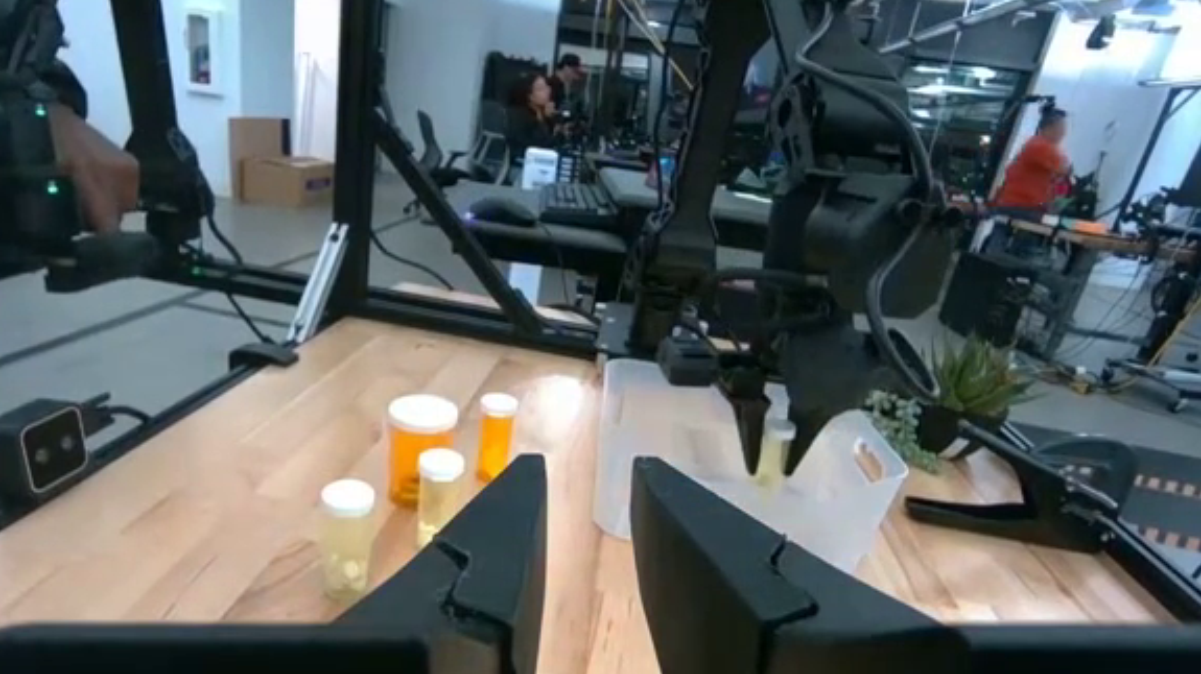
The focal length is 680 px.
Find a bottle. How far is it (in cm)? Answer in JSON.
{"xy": [349, 495], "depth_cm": 34.6}
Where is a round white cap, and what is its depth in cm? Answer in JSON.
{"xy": [441, 464], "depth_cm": 39.3}
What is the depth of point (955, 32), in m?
4.448
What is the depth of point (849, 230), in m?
0.363
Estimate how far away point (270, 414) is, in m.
0.549
